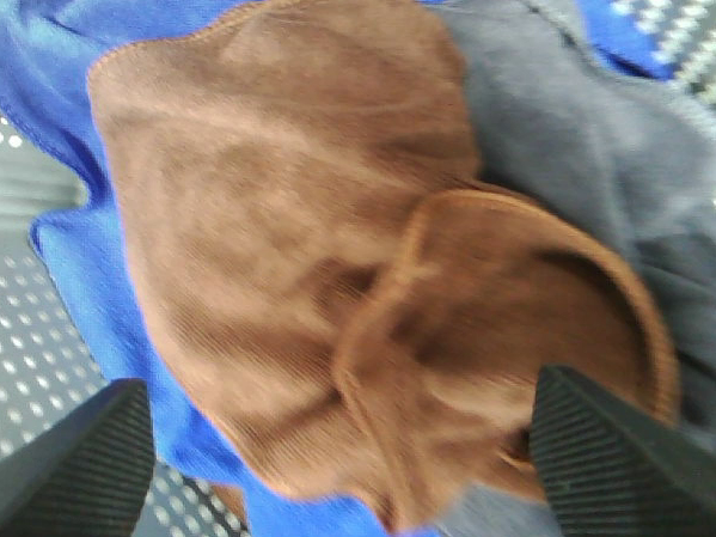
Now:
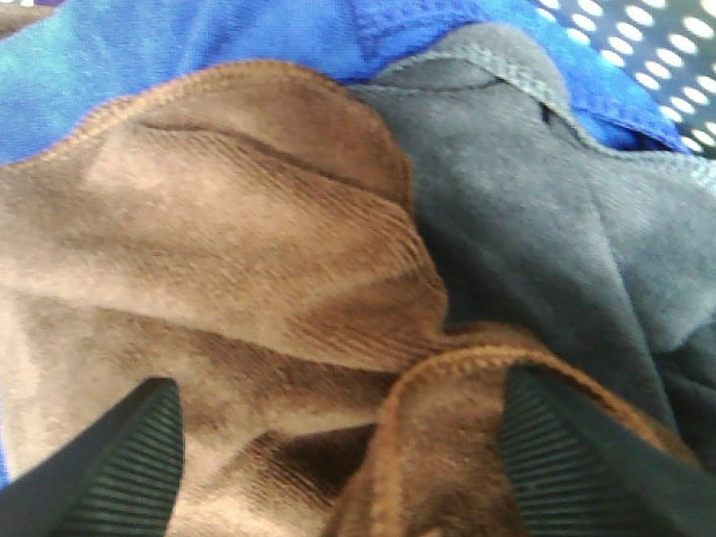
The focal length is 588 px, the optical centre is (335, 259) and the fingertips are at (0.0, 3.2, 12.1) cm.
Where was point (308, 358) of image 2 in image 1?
[377, 177]
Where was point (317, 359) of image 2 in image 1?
[383, 178]
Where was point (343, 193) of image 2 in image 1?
[413, 73]
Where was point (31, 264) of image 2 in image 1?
[191, 99]
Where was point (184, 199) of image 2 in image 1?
[297, 71]
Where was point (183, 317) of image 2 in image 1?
[295, 139]
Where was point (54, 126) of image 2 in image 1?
[192, 22]
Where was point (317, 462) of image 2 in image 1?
[367, 283]
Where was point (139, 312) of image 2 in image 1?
[264, 137]
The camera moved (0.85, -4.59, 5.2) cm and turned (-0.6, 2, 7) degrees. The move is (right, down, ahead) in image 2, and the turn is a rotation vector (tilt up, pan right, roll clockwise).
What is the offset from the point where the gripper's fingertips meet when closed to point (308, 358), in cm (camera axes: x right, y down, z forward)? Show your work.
Match in image 1: (377, 177)
Lens distortion: small
Without the rotation = (377, 177) rotated by (0.6, -2, -7) degrees = (346, 168)
Shift in y = 168 - 358 = -190 px
Pixels from centre = 168 - 259 = -91 px
Depth = (focal length * move down - pixels from centre * move ahead) / shift = (588 * (-4.59) - (-91) * 5.2) / (-190) = (-2698.92 - (-473.2)) / (-190) = -2225.72 / (-190) = 11.7 cm
Right of the camera = (x - centre x) * depth / focal length = (308 - 335) * 11.7 / 588 = -0.5 cm
Down from the camera = (y - centre y) * depth / focal length = (358 - 259) * 11.7 / 588 = 2.0 cm
Offset = (right, down, depth) - fingertips = (-0.5, 2.0, 11.7) - (0.0, 3.2, 12.1) = (-0.5, -1.2, -0.4) cm
Between the fingers? maybe
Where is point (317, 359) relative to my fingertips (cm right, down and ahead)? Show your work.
Match in image 1: (383, 178)
Lens distortion: small
Without the rotation = (383, 178) rotated by (0.6, -2, -7) degrees = (352, 168)
Shift in y = 168 - 359 = -191 px
Pixels from centre = 168 - 259 = -91 px
Depth = (focal length * move down - pixels from centre * move ahead) / shift = (588 * (-4.59) - (-91) * 5.2) / (-191) = (-2698.92 - (-473.2)) / (-191) = -2225.72 / (-191) = 11.7 cm
Right of the camera = (x - centre x) * depth / focal length = (317 - 335) * 11.7 / 588 = -0.4 cm
Down from the camera = (y - centre y) * depth / focal length = (359 - 259) * 11.7 / 588 = 2.0 cm
Offset = (right, down, depth) - fingertips = (-0.4, 2.0, 11.7) - (0.0, 3.2, 12.1) = (-0.4, -1.2, -0.4) cm
Between the fingers? maybe
